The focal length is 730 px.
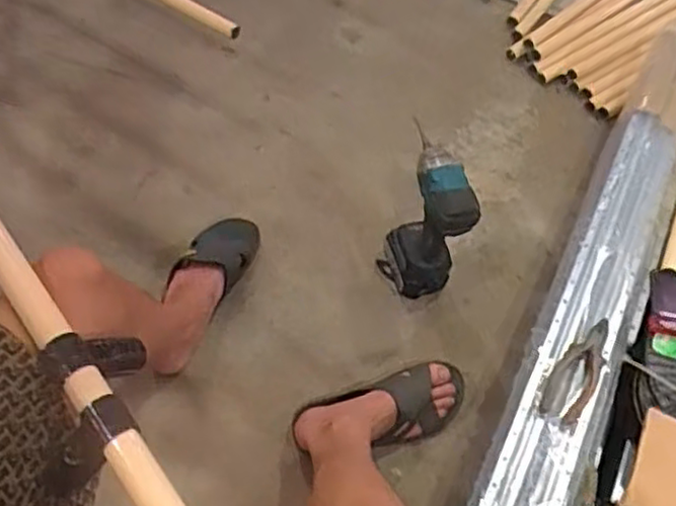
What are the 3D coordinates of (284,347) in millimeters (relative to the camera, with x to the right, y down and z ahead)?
(-81, 142, 1093)

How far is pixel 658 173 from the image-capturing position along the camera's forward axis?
1182 millimetres

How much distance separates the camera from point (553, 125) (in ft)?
4.661

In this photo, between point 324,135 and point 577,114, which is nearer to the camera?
point 324,135

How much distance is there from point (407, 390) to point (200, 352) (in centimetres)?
30.0

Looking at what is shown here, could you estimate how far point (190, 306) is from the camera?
1071 mm

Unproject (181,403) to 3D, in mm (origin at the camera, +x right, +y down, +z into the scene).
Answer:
(-217, 210, 1011)

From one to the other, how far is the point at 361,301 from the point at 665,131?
59.2 cm

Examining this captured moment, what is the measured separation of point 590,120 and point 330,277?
649mm

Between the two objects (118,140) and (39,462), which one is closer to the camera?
(39,462)

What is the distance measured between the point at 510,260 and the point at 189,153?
0.572 metres

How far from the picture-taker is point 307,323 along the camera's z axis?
1.121m

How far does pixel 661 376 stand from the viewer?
3.004 feet

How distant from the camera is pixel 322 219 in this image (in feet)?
3.950

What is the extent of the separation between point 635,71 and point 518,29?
0.249 m

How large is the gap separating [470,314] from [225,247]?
0.395m

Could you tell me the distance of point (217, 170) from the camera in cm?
123.2

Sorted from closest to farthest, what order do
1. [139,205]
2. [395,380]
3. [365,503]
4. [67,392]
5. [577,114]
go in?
1. [67,392]
2. [365,503]
3. [395,380]
4. [139,205]
5. [577,114]

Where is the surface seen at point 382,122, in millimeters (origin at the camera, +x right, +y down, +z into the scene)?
(79, -231, 1298)

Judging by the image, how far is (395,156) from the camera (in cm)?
127.2

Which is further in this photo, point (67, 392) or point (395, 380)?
point (395, 380)

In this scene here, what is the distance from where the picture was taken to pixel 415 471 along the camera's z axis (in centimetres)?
98.5

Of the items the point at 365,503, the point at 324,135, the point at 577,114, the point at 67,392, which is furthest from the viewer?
the point at 577,114
